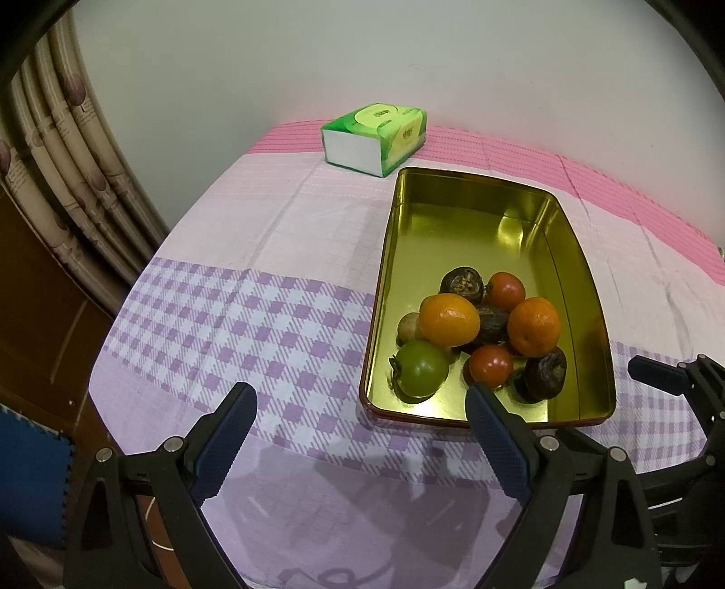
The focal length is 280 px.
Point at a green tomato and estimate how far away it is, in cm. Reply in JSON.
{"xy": [422, 368], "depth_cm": 16.5}
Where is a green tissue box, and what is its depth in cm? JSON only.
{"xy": [374, 136], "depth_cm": 28.4}
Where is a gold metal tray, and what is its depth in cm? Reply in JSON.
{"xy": [585, 290], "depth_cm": 17.8}
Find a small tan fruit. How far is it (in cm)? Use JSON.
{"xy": [408, 326], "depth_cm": 19.1}
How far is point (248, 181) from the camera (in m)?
0.356
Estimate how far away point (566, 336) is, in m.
0.197
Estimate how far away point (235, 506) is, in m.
0.149
